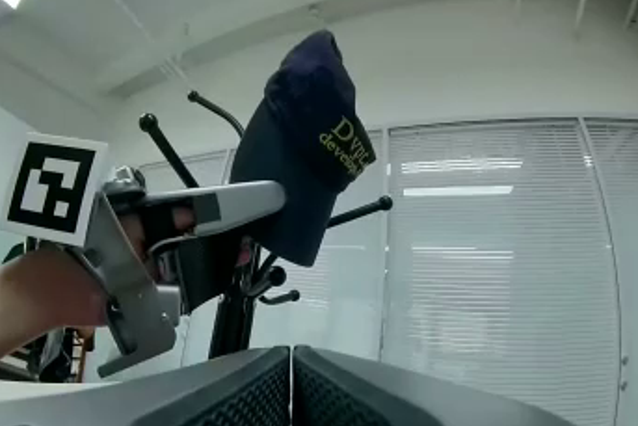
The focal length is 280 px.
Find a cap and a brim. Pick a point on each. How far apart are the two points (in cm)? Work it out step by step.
Cap: pixel (304, 140), depth ≈ 22.3 cm
Brim: pixel (296, 233), depth ≈ 22.8 cm
Offset in the image plane ≈ 7.6 cm
Depth offset = 22.8 - 22.3 = 0.5 cm
Straight-line distance = √(offset in the image plane² + depth offset²) = √(7.6² + 0.5²) = 7.6 cm
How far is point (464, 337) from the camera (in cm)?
110.6
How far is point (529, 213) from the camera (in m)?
1.124
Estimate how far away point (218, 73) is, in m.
2.324
